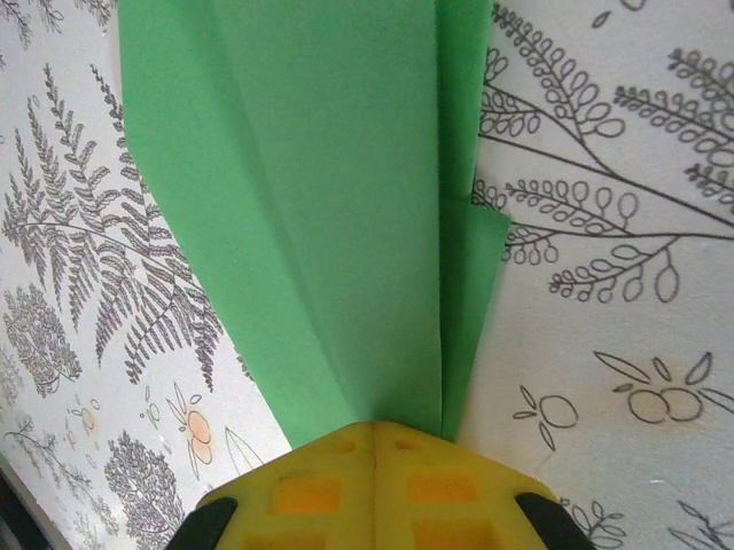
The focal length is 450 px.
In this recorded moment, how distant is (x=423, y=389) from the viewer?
0.273ft

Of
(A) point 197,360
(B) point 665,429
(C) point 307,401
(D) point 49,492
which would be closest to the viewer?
(B) point 665,429

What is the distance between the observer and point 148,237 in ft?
0.42

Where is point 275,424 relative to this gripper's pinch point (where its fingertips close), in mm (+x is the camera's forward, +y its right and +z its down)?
(20, -25, 2)

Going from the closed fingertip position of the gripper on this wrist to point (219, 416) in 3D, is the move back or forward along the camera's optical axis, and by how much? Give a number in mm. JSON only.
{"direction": "forward", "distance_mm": 33}

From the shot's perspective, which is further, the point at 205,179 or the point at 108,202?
the point at 108,202

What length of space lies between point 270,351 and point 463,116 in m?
0.07

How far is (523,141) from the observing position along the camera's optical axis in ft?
0.22

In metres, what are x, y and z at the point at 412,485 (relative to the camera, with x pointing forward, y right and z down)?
(0.069, 0.006, 0.032)

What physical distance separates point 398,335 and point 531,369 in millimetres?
24

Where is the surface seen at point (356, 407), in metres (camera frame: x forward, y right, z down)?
(0.093, -0.003, 0.028)

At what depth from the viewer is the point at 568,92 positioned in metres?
0.06

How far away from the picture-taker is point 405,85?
7.0 centimetres

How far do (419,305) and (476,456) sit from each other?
0.03 m

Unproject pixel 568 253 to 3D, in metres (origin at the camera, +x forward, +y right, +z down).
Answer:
(0.066, 0.029, -0.003)

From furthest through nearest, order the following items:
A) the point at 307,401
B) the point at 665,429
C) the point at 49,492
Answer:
the point at 49,492, the point at 307,401, the point at 665,429

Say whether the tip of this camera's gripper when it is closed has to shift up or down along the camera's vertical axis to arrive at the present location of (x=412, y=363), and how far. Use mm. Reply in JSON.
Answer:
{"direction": "up", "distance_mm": 19}

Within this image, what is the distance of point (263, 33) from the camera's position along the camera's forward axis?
0.269 feet

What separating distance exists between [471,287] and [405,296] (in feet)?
0.04

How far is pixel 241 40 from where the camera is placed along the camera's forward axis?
0.09 metres

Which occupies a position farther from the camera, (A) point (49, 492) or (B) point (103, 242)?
(A) point (49, 492)

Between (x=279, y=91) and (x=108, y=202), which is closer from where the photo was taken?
(x=279, y=91)

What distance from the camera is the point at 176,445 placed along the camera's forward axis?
0.14m

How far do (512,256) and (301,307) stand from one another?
0.05m

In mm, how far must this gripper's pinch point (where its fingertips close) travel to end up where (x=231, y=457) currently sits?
56

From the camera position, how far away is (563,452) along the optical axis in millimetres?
72

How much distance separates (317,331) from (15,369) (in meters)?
0.21
